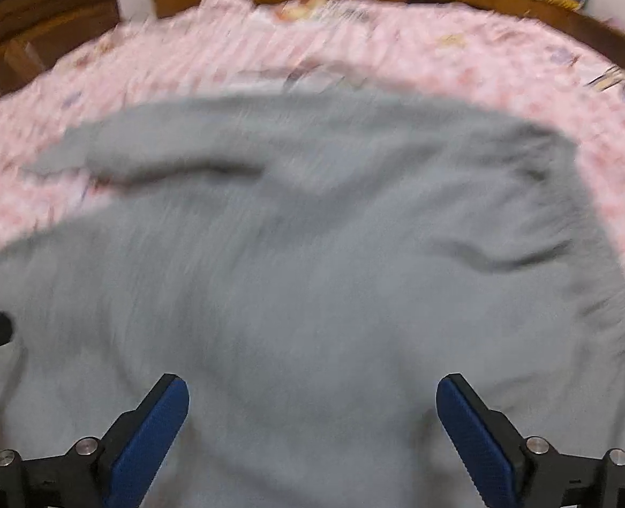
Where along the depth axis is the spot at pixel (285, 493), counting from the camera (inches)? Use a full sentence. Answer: The spot at pixel (285, 493) has a depth from the camera of 3.9 inches.
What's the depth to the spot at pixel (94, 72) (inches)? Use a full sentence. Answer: The estimated depth of the spot at pixel (94, 72) from the camera is 21.8 inches.
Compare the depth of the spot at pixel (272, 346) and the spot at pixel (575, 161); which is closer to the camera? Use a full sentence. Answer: The nearer to the camera, of the spot at pixel (272, 346) and the spot at pixel (575, 161), is the spot at pixel (272, 346).
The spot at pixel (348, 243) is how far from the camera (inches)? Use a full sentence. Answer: In this image, the depth of the spot at pixel (348, 243) is roughly 6.2 inches.
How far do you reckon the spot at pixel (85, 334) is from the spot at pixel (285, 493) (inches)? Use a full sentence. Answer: A straight line from the spot at pixel (85, 334) to the spot at pixel (285, 493) would be 4.9 inches long.
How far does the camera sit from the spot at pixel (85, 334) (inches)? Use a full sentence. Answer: From where the picture was taken, the spot at pixel (85, 334) is about 5.4 inches away.
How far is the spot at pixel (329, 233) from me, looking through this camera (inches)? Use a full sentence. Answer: The distance between the lens and the spot at pixel (329, 233) is 6.3 inches.
